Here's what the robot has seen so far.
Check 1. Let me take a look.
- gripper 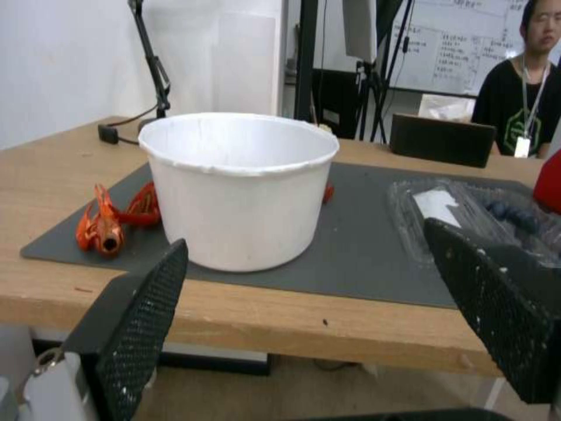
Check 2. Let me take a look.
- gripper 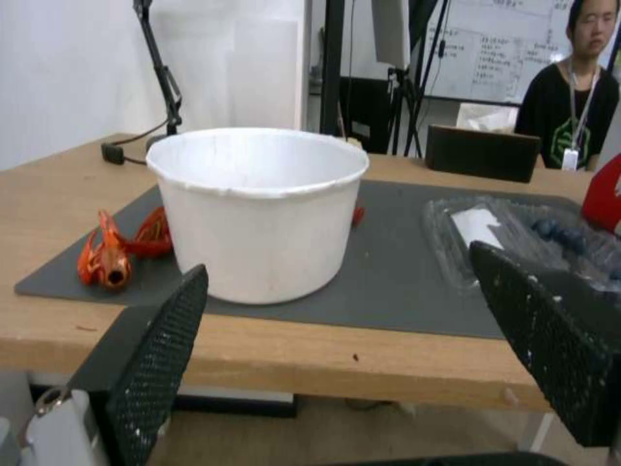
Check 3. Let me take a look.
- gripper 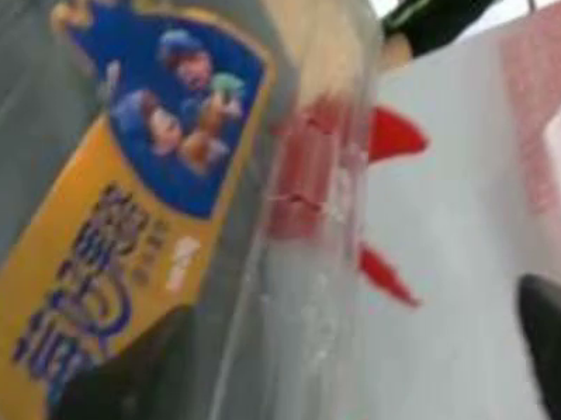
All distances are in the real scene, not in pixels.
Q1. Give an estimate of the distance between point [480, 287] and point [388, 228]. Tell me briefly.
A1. Close to 0.054 m.

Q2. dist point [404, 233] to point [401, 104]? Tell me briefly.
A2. About 0.069 m apart.

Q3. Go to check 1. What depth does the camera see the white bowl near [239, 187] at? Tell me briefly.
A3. 0.242 m.

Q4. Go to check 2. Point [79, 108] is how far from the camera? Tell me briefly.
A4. About 0.834 m.

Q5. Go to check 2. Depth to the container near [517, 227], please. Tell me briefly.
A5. I'd say 0.398 m.

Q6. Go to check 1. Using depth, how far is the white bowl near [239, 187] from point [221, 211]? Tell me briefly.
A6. ~0.026 m

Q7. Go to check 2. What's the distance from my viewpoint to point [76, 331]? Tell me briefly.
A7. Maybe 0.256 m.

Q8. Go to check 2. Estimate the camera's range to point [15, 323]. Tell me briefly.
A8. It's 0.259 m away.

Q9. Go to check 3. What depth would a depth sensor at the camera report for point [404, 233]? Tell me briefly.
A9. 0.315 m or so.

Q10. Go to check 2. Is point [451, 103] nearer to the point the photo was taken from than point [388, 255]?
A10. no

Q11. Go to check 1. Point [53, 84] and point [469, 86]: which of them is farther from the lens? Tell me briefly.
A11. That's point [469, 86].

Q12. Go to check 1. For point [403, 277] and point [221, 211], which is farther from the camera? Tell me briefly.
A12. Point [403, 277], I'd say.

